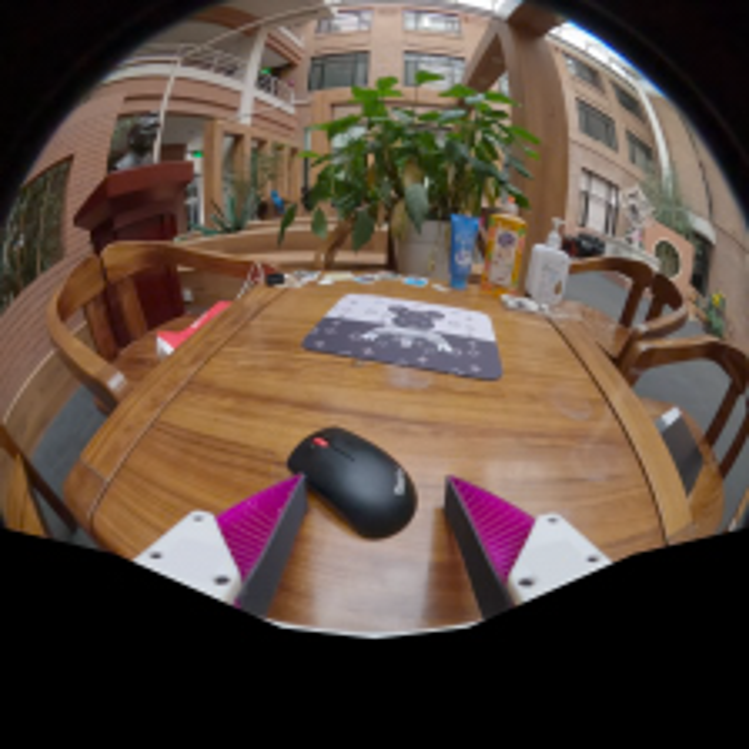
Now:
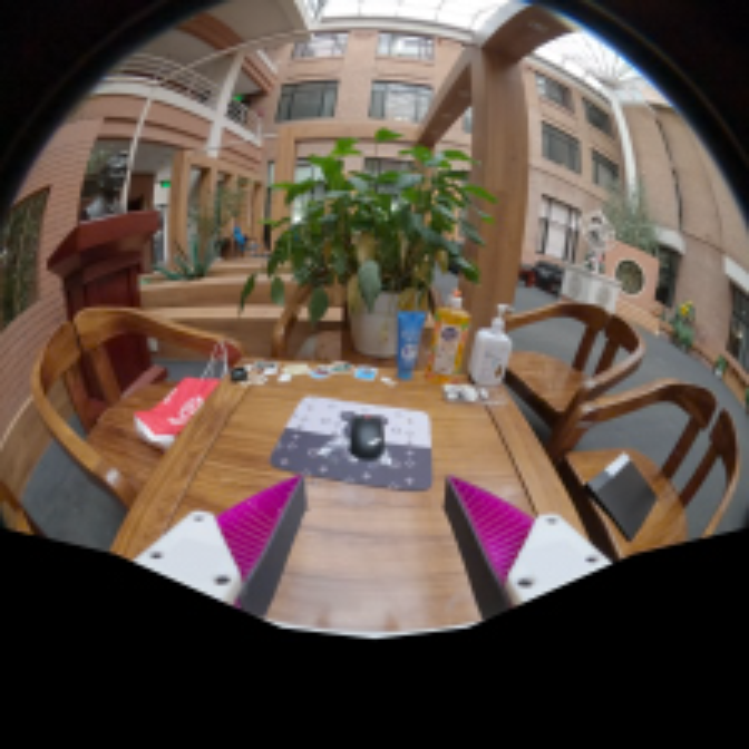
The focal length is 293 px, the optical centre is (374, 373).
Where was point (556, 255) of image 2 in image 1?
[597, 229]
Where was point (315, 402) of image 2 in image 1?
[360, 298]
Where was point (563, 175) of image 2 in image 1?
[601, 151]
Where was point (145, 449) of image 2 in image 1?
hidden
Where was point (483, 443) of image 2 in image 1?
[551, 347]
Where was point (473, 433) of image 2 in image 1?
[539, 337]
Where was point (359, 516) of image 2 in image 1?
[413, 400]
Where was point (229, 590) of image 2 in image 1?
on the gripper
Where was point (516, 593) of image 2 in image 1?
on the gripper
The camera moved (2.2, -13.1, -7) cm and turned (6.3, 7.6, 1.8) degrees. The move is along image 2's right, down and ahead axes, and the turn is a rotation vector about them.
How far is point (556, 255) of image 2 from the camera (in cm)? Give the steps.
Match in image 1: (597, 229)
Lens distortion: too large to triangulate
Depth ≈ 550.4 cm
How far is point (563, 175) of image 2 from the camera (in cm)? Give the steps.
Match in image 1: (601, 151)
Lens distortion: too large to triangulate
Depth ≈ 436.2 cm
